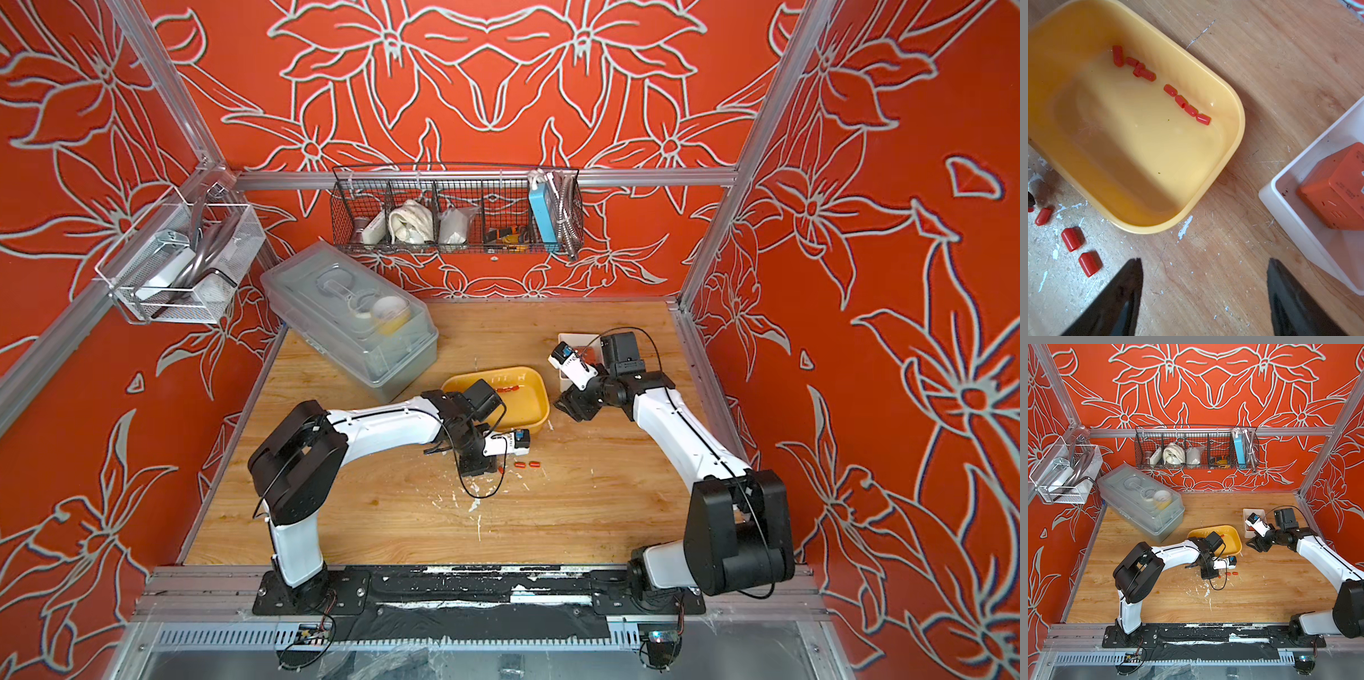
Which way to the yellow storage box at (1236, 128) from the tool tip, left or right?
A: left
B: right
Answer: B: right
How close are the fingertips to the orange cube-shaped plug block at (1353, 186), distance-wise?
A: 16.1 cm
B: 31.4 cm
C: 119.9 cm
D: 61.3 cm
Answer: A: 16.1 cm
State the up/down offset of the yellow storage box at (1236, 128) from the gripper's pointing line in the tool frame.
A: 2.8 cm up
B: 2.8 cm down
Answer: A: 2.8 cm up
